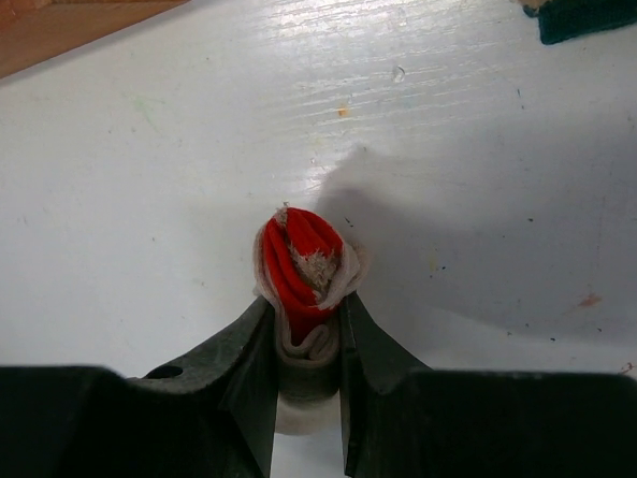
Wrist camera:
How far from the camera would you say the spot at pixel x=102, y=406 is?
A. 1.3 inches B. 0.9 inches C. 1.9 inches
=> A.
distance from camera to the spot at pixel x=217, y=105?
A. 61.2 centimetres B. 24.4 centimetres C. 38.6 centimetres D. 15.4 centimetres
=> D.
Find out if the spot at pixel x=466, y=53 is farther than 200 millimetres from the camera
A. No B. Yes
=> A.
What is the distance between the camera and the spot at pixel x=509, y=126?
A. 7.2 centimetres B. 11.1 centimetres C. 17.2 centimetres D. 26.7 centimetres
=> B.
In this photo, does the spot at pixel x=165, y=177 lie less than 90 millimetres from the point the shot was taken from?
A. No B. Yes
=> A.
